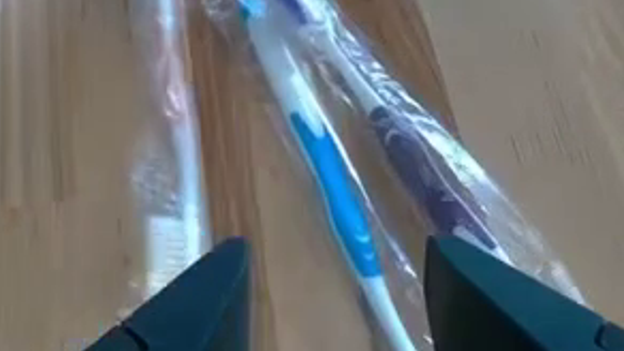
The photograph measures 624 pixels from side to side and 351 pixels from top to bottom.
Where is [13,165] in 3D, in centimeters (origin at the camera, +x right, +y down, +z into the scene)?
(-11.1, -0.4, 25.3)

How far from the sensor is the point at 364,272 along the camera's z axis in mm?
216

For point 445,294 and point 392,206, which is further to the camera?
point 392,206

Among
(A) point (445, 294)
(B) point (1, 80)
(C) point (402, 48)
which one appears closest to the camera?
(A) point (445, 294)

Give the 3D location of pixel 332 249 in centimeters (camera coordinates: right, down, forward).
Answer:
(0.6, 2.3, 22.4)

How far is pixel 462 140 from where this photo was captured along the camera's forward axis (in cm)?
23.1

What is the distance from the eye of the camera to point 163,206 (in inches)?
9.28

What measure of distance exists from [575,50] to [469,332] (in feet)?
0.581

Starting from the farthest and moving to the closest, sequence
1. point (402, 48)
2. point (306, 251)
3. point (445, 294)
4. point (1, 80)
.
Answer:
point (1, 80) → point (402, 48) → point (306, 251) → point (445, 294)

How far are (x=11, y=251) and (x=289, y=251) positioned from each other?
99 mm

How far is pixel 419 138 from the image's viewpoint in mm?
232

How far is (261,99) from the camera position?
247mm

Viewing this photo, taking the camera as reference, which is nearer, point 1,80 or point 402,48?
point 402,48

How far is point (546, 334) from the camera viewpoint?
0.073m

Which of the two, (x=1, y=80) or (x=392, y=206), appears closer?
(x=392, y=206)

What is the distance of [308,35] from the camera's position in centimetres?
25.2

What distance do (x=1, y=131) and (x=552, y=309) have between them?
23.4cm

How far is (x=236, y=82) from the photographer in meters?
0.252

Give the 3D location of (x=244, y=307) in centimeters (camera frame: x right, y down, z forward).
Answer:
(-0.9, 1.7, 9.3)

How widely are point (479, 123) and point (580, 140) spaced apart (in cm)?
3.2

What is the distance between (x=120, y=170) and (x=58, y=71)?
0.054 meters

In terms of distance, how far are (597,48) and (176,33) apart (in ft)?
0.501

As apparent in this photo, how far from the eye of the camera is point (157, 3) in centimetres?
27.3
